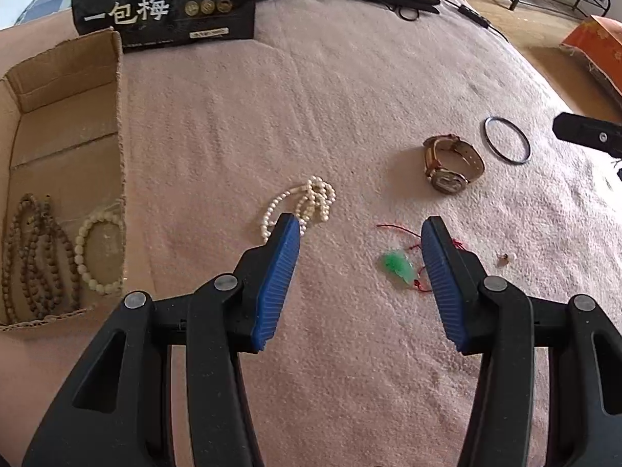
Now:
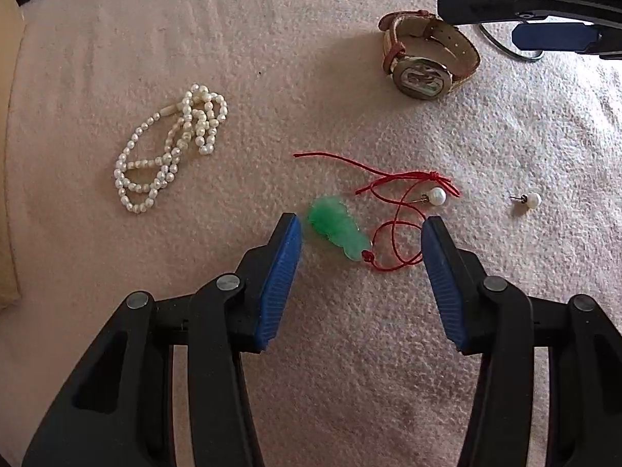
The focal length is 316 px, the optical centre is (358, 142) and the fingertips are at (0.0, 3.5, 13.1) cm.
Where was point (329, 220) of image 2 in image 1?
[396, 263]
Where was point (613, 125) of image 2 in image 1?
[579, 206]
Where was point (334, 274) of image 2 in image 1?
[397, 292]
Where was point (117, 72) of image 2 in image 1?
[244, 154]
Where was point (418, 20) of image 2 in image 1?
[448, 141]
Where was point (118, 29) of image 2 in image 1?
[236, 116]
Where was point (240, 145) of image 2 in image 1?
[344, 216]
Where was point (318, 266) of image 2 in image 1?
[390, 287]
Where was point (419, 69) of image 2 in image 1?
[447, 177]
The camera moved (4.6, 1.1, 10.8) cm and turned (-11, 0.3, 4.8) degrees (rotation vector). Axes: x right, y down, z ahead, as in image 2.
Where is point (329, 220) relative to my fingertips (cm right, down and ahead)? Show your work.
Match in image 1: (396, 263)
Lens distortion: too large to triangulate
Depth by eye ≈ 13.1 cm
Right of the camera = (x - centre x) * depth / focal length = (329 - 358) * 13.1 / 316 = -1.2 cm
Down from the camera = (y - centre y) * depth / focal length = (220 - 142) * 13.1 / 316 = 3.2 cm
From the fingertips = (right, down, depth) - fingertips = (-1.2, 3.2, 13.1) - (0.0, 3.5, 13.1) = (-1.2, -0.3, 0.0) cm
Would the fingertips close on that exact spot? yes
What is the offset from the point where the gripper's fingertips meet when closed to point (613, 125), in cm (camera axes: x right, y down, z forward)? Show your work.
Match in image 1: (579, 206)
Lens distortion: too large to triangulate
Depth by eye ≈ 21.1 cm
Right of the camera ≈ 22.5 cm
Down from the camera ≈ -1.5 cm
From the fingertips = (right, down, depth) - fingertips = (22.5, -1.5, 21.1) - (0.0, 3.5, 13.1) = (22.5, -5.0, 8.0) cm
Would the fingertips close on that exact spot? no
